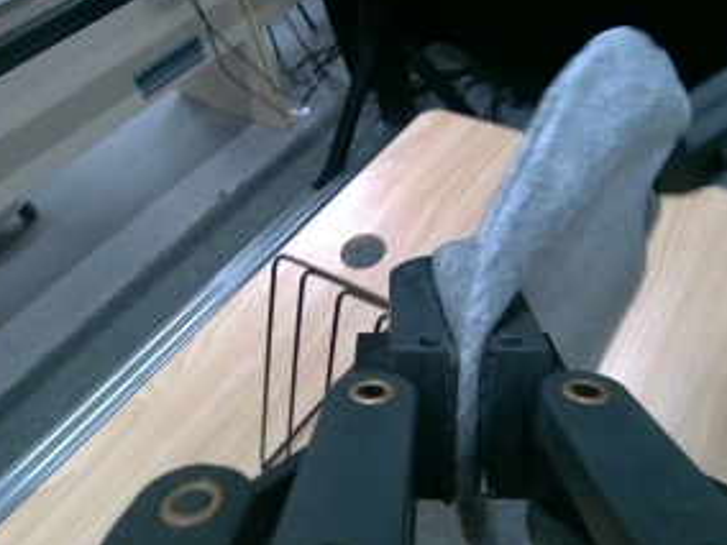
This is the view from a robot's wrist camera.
(1) Find the difference in distance from the camera, the point at column 331, row 323 versus the pinched fabric at column 469, row 349. Roughly is fine.
Solution: The point at column 331, row 323 is farther from the camera than the pinched fabric at column 469, row 349 by 460 millimetres.
(2) Depth check: is the point at column 277, row 180 in front of the point at column 490, row 477 from the camera's point of view? Answer yes or no.
Solution: no
(3) Could you estimate how far the point at column 113, row 19 is from the camera? Roughly is fine.
Solution: In camera coordinates, the point at column 113, row 19 has a depth of 1299 millimetres.
(4) Could you tell me how far apart the point at column 277, row 180 and the pinched fabric at column 469, row 349 really are? Roughly is fine.
Solution: The actual distance between the point at column 277, row 180 and the pinched fabric at column 469, row 349 is close to 1611 millimetres.
(5) Where along the depth axis is the point at column 518, row 65, counting from the camera? Roughly is fine.
Solution: The depth of the point at column 518, row 65 is 1573 millimetres.
(6) Which one's nearer, the point at column 293, row 37 or the point at column 392, row 510?
Solution: Of the point at column 293, row 37 and the point at column 392, row 510, the shallower in depth is the point at column 392, row 510.
(7) How far is the point at column 113, row 19 to the point at column 293, row 37? Roughly is fine.
Solution: Straight-line distance, the point at column 113, row 19 to the point at column 293, row 37: 913 millimetres.
